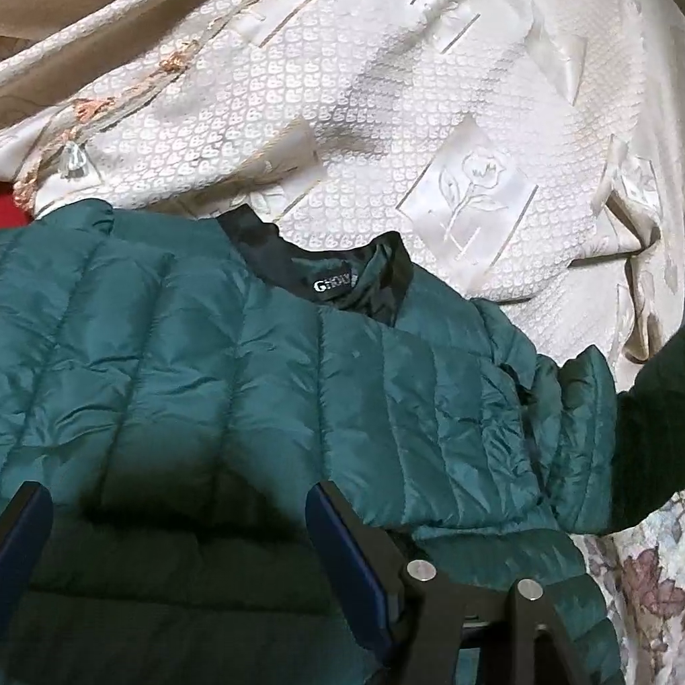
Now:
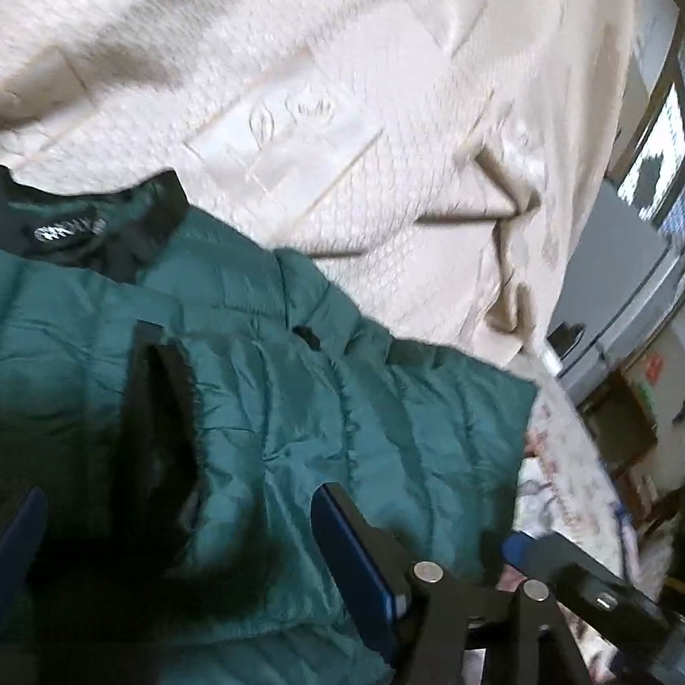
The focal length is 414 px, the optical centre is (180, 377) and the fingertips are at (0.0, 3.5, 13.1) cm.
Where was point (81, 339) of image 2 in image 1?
[375, 365]
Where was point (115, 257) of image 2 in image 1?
[372, 306]
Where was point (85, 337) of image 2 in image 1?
[377, 364]
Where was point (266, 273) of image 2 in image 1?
[473, 320]
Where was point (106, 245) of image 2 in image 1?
[363, 296]
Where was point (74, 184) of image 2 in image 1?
[319, 242]
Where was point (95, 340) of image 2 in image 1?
[384, 367]
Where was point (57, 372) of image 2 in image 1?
[368, 389]
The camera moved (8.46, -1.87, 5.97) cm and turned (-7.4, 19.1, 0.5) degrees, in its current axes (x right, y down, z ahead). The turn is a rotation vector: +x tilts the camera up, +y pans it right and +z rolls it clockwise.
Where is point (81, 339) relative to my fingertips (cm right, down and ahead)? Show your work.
Match in image 1: (375, 365)
Lens distortion: too large to triangulate
Estimated depth ~ 19.7 cm
Right of the camera = (x - centre x) * depth / focal length = (81 - 180) * 19.7 / 414 = -4.7 cm
Down from the camera = (y - centre y) * depth / focal length = (339 - 377) * 19.7 / 414 = -1.8 cm
Offset = (right, down, depth) - fingertips = (-4.7, -1.8, 19.7) - (0.0, 3.5, 13.1) = (-4.7, -5.3, 6.6) cm
Between the fingers? no
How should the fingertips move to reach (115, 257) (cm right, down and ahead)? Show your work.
Match in image 1: (372, 306)
Lens distortion: too large to triangulate
Estimated depth ~ 24.1 cm
Right of the camera ~ -3.9 cm
Down from the camera ~ -7.3 cm
Offset = (right, down, depth) - fingertips = (-3.9, -7.3, 24.1) - (0.0, 3.5, 13.1) = (-3.9, -10.8, 11.0) cm
Between the fingers? no
